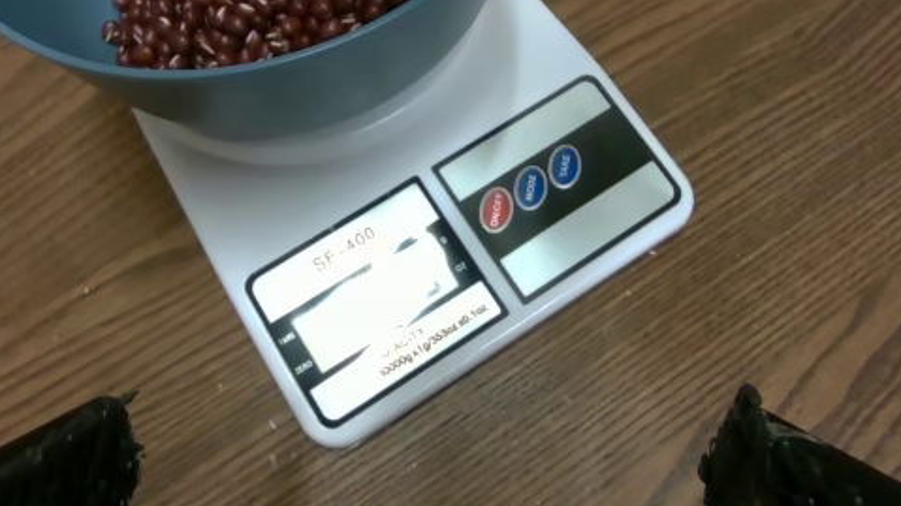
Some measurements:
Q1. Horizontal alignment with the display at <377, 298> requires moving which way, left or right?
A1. That's left.

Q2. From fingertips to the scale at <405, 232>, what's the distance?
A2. Looks like 11.3 cm.

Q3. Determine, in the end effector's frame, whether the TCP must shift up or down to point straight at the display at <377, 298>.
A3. Move the gripper down.

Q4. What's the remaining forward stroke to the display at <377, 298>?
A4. Roughly 9.6 cm.

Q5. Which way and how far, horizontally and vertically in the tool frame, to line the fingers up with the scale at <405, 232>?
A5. Move the gripper 0.9 cm to the left and 2.2 cm down.

